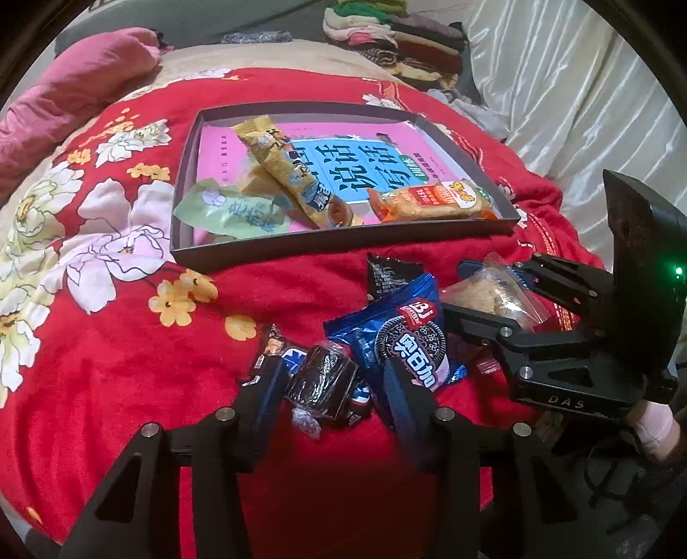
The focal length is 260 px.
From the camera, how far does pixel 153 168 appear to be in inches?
6.83

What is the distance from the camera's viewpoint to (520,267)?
15.5cm

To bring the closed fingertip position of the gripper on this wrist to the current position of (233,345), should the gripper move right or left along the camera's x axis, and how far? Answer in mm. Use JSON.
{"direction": "left", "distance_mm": 59}

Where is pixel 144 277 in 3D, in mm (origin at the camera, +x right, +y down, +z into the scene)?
(-112, -10, 124)

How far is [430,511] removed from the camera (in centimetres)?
10.7

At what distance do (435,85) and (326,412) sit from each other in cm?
191.2

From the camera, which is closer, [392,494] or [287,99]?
[392,494]

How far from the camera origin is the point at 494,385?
15.6cm

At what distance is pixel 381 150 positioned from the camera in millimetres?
276

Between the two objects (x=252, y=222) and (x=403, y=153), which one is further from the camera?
(x=403, y=153)

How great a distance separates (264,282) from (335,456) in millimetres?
103

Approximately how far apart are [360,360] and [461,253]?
0.13 m

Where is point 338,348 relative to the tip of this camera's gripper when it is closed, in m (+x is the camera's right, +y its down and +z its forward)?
(0.000, -0.009, -0.007)

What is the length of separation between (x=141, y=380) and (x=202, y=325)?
0.161 feet

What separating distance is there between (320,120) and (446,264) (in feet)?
0.80

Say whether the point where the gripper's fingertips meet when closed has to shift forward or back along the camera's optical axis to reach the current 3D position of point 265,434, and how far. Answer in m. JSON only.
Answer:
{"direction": "back", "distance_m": 0.055}

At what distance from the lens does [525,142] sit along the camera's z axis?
1.02 meters

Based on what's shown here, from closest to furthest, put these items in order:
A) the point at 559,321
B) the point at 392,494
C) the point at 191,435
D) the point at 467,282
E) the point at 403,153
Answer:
the point at 191,435, the point at 392,494, the point at 467,282, the point at 559,321, the point at 403,153

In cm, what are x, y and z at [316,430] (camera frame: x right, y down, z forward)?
(-1.1, 6.8, 12.0)

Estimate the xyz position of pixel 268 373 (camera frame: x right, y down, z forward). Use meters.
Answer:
(-0.027, 0.031, 0.097)

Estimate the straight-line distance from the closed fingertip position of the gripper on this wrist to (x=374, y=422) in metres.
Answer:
0.04

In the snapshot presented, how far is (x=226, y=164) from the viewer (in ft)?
0.70

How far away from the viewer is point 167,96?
29.2 cm

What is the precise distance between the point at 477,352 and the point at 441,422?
0.375 ft

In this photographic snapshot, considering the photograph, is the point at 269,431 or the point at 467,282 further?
the point at 467,282

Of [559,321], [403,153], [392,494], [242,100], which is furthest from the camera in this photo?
[242,100]

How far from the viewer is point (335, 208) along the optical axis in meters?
0.17
